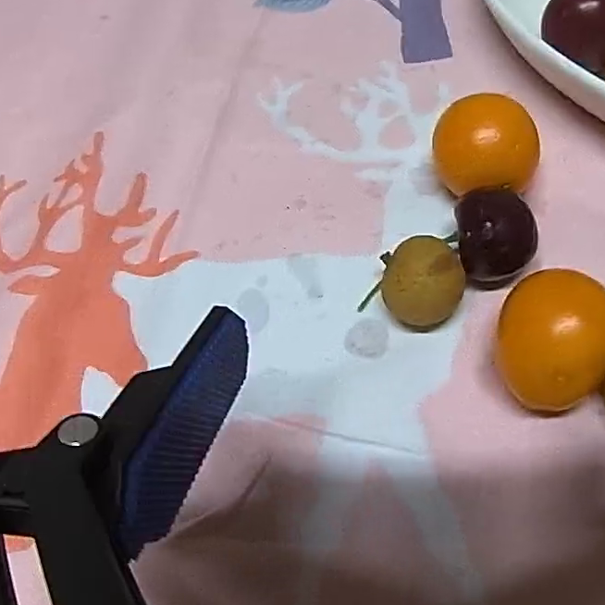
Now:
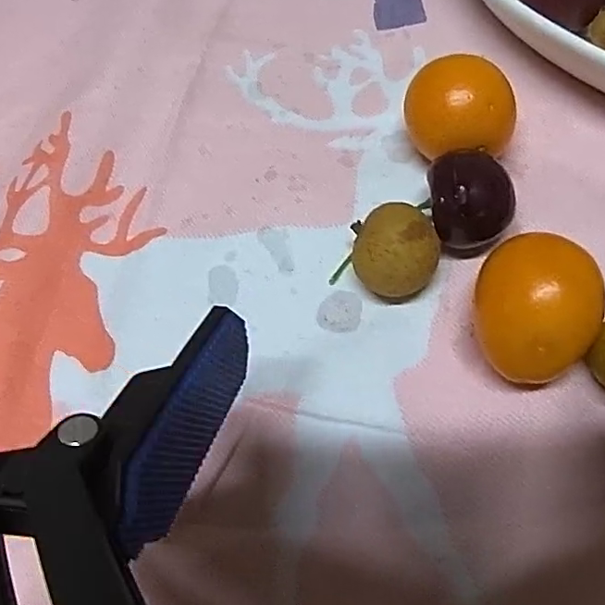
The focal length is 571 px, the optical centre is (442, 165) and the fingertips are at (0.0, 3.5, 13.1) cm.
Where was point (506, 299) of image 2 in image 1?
[527, 331]
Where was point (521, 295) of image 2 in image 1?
[542, 327]
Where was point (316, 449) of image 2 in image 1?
[341, 468]
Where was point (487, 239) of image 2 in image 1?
[510, 272]
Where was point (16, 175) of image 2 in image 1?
[47, 192]
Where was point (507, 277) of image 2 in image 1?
[528, 309]
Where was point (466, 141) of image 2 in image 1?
[492, 178]
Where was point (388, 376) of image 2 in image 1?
[413, 400]
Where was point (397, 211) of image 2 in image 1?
[425, 244]
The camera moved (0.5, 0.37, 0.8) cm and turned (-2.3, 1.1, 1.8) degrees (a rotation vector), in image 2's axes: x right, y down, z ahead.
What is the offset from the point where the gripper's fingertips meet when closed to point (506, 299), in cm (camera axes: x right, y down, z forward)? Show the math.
In image 1: (527, 331)
Lens distortion: too large to triangulate
Depth by eye: about 13.3 cm
Right of the camera = (x - centre x) * depth / focal length = (506 - 442) * 13.3 / 571 = 1.5 cm
Down from the camera = (y - centre y) * depth / focal length = (299 - 165) * 13.3 / 571 = 3.1 cm
From the fingertips = (right, down, depth) - fingertips = (1.5, 3.1, 13.3) - (0.0, 3.5, 13.1) = (1.5, -0.4, 0.2) cm
Between the fingers? yes
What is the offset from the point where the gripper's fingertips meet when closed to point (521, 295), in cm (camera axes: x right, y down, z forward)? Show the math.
In image 1: (542, 327)
Lens distortion: too large to triangulate
Depth by eye: about 13.2 cm
Right of the camera = (x - centre x) * depth / focal length = (521 - 442) * 13.2 / 571 = 1.8 cm
Down from the camera = (y - centre y) * depth / focal length = (295 - 165) * 13.2 / 571 = 3.0 cm
From the fingertips = (right, down, depth) - fingertips = (1.8, 3.0, 13.2) - (0.0, 3.5, 13.1) = (1.8, -0.5, 0.1) cm
Between the fingers? yes
